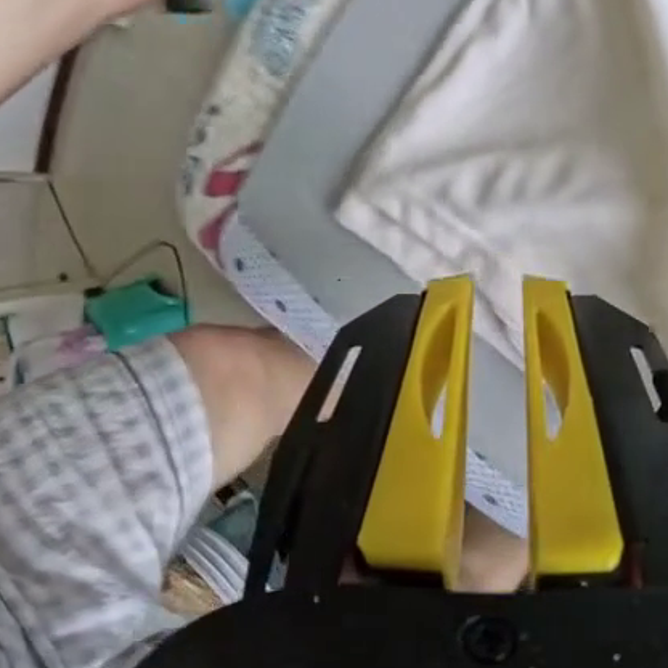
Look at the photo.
camera distance: the point at (109,98) less than the point at (169,288)? Yes or no?
no
Is the point at (150,183) at a shallower depth than the point at (206,238)? Yes or no?
no
The point at (217,190) — depth? Answer in m. Just the number.
0.41
If I'm looking through this camera, how far away is the point at (217,215)? Answer in m. Just the number.
0.41
What depth would a depth sensor at the camera report for the point at (116,190)? Answer in m. Just the number.
1.68
